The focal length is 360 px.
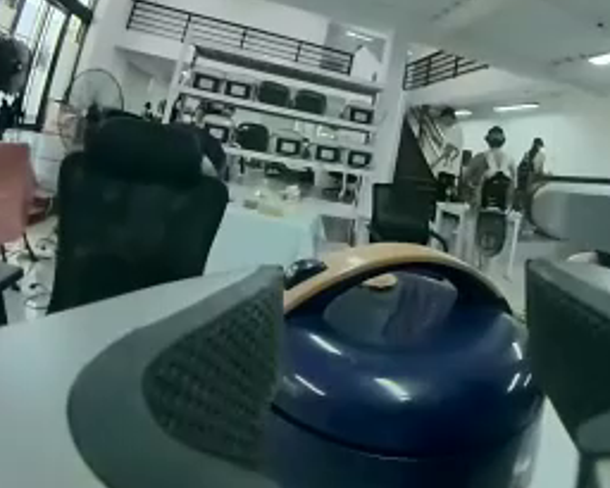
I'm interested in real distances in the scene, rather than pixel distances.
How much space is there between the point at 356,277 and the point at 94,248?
1.070 metres

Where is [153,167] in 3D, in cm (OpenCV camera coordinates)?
(-46.3, -20.4, 110.7)

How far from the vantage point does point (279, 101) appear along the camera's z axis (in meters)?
3.071

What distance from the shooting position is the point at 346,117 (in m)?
3.246

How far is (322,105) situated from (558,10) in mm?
2474

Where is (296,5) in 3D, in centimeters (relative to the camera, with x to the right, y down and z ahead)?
(-20.9, -236.6, 318.5)

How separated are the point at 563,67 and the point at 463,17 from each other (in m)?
1.982

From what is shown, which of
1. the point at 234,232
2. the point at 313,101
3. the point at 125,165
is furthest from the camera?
the point at 313,101

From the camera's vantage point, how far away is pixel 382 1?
3.101 meters

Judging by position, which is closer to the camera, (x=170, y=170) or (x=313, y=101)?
(x=170, y=170)

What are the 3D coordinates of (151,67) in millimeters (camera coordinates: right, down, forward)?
(-3314, -3277, 6830)

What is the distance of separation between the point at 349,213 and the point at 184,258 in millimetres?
2442

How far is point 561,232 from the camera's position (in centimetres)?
15.3

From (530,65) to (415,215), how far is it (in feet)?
9.165

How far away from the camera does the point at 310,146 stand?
10.692 ft

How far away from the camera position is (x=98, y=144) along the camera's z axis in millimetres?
1054

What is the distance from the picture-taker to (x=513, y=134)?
4.853 meters

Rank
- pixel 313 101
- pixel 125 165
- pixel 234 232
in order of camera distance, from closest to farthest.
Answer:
pixel 125 165, pixel 234 232, pixel 313 101

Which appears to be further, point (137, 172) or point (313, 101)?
point (313, 101)

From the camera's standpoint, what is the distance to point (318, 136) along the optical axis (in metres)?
3.341

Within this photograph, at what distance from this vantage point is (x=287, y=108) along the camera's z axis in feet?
10.135

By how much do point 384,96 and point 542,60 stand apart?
2.314 m

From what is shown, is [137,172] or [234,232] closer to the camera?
[137,172]
